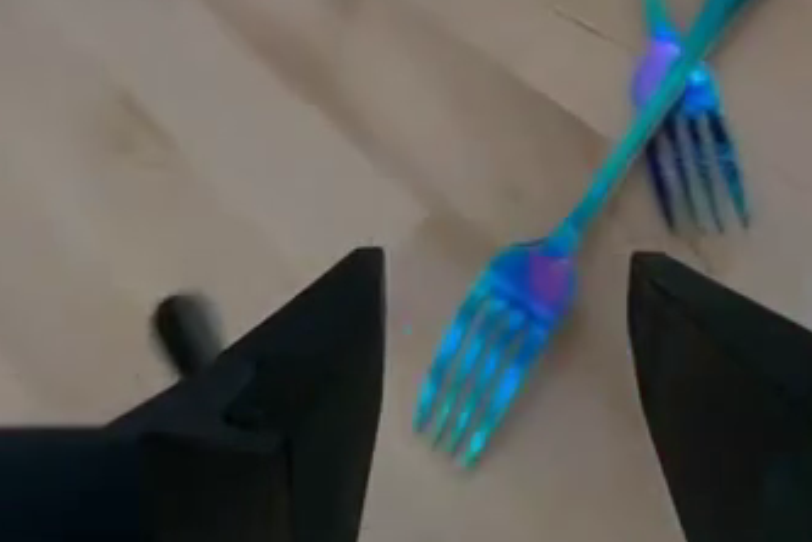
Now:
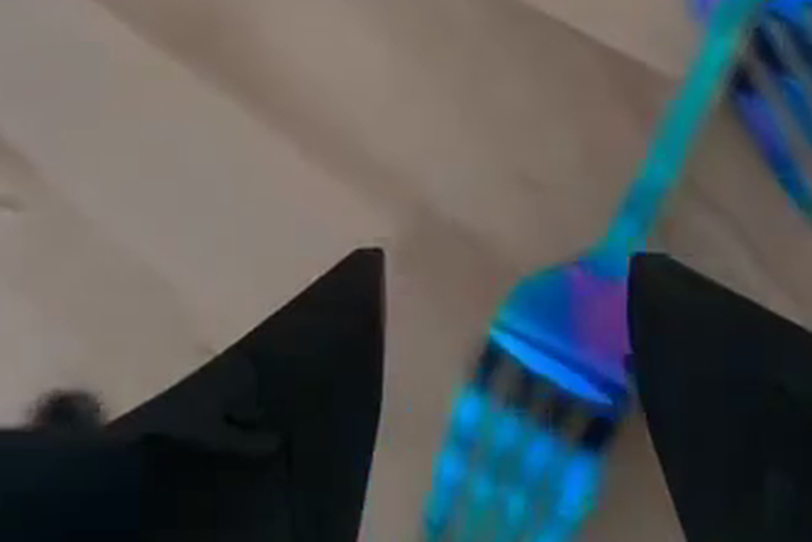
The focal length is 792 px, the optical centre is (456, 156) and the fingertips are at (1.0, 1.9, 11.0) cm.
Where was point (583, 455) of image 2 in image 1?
[515, 368]
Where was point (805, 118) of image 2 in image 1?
[683, 174]
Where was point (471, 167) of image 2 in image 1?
[475, 177]
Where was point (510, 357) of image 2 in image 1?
[484, 302]
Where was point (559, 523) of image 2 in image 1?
[491, 415]
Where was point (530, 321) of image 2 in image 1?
[502, 280]
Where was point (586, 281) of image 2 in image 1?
[541, 257]
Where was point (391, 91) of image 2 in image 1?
[429, 122]
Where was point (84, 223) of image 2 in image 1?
[207, 185]
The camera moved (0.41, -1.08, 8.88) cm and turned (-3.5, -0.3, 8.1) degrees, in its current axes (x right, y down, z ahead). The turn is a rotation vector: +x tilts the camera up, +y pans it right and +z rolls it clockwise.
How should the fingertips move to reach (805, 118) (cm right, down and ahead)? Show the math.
Match in image 1: (683, 174)
Lens distortion: small
Corrected for the turn = (683, 174) rotated by (3.5, 0.3, -8.1) degrees = (685, 93)
Shift in x = 685 − 805 = -120 px
Pixels from centre = 685 − 456 = 229 px
Depth = (focal length × move right − pixels from centre × move ahead) ÷ shift = (792 × 0.41 − 229 × 8.88) ÷ (-120) = (324.72 − 2033.52) ÷ (-120) = -1708.8 ÷ (-120) = 14.2 cm
Right of the camera = (x − centre x) × depth ÷ focal length = (805 − 456) × 14.2 ÷ 792 = 6.3 cm
Down from the camera = (y − centre y) × depth ÷ focal length = (118 − 156) × 14.2 ÷ 792 = -0.7 cm
From the fingertips = (right, down, depth) − fingertips = (6.3, -0.7, 14.2) − (1.0, 1.9, 11.0) = (5.3, -2.6, 3.2) cm
If I closed now, would that point be between the fingertips? no
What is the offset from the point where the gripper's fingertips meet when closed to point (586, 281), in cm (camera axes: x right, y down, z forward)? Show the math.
Match in image 1: (541, 257)
Lens distortion: small
Corrected for the turn = (541, 257) rotated by (3.5, 0.3, -8.1) degrees = (555, 195)
Shift in y = 195 − 281 = -86 px
Pixels from centre = 195 − 156 = 39 px
Depth = (focal length × move down − pixels from centre × move ahead) ÷ shift = (792 × (-1.08) − 39 × 8.88) ÷ (-86) = (-855.36 − 346.32) ÷ (-86) = -1201.68 ÷ (-86) = 14.0 cm
Right of the camera = (x − centre x) × depth ÷ focal length = (586 − 456) × 14.0 ÷ 792 = 2.3 cm
Down from the camera = (y − centre y) × depth ÷ focal length = (281 − 156) × 14.0 ÷ 792 = 2.2 cm
From the fingertips = (right, down, depth) − fingertips = (2.3, 2.2, 14.0) − (1.0, 1.9, 11.0) = (1.3, 0.3, 3.0) cm
If I closed now, would that point be between the fingertips? no
